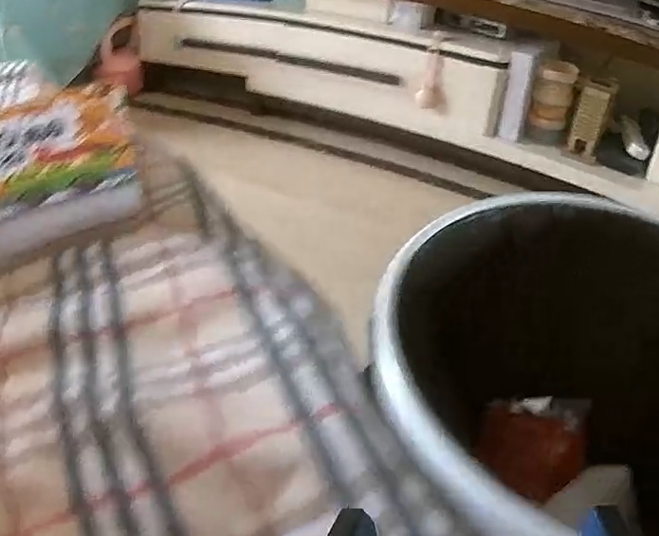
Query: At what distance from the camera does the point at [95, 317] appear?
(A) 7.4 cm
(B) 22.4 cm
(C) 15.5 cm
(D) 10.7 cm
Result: (B) 22.4 cm
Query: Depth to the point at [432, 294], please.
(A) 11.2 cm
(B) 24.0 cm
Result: (B) 24.0 cm
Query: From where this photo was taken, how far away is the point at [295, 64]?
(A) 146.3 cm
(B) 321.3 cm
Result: (A) 146.3 cm
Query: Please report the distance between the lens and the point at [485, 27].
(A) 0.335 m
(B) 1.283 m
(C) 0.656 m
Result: (B) 1.283 m
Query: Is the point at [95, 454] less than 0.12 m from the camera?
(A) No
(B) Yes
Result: (A) No
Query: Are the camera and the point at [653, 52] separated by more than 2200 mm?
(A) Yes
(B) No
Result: (B) No
